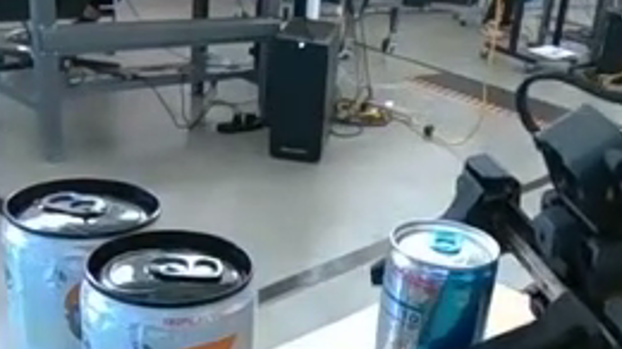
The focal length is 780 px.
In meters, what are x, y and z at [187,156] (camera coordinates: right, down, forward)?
(-0.534, -0.071, 3.725)

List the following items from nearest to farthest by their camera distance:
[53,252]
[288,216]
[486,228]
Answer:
1. [53,252]
2. [486,228]
3. [288,216]

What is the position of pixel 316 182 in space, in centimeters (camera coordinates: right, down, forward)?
(3.9, 4.1, 355.4)

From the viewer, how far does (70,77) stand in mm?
3806

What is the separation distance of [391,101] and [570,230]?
4462 millimetres

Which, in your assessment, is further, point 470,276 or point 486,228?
point 486,228

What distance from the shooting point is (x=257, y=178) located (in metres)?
3.552

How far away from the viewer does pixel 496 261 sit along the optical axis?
13.81 inches

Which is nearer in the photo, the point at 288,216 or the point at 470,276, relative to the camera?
the point at 470,276

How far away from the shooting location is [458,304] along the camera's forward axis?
1.126 ft

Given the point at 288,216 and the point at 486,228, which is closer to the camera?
the point at 486,228

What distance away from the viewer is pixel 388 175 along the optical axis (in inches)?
146.07

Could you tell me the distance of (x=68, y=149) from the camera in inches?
143.42

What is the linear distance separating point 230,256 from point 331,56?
356.3cm

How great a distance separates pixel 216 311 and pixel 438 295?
4.83 inches

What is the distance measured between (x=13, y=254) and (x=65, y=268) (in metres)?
0.021

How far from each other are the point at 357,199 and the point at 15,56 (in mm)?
1664

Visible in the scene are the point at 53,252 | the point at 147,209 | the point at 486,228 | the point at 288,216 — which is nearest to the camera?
the point at 53,252

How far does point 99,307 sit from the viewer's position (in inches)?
9.96

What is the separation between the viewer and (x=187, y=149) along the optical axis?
3.796 m

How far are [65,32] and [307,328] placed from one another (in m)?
1.761

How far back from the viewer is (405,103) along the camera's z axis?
4779mm

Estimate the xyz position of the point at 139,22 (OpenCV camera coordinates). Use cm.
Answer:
(-72.6, -65.9, 374.4)
